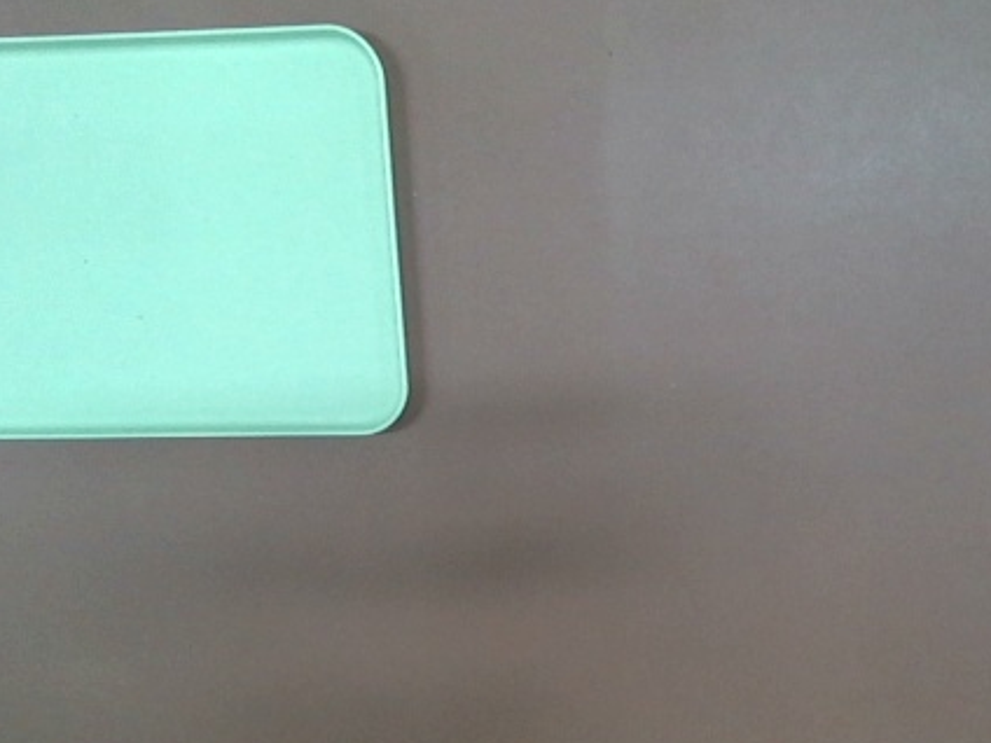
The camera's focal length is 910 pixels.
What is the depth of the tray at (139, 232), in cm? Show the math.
Real span ≈ 26.9 cm
Edge pixels: (141, 32), (145, 434)
Apparent span = sqrt((145 - 141)^2 + (434 - 32)^2) = 402 px
Depth = focal length * real span / apparent span = 910 * 26.9 / 402 = 60.9 cm
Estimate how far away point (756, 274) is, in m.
0.595
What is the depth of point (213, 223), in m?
0.610
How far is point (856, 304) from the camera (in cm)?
59.5
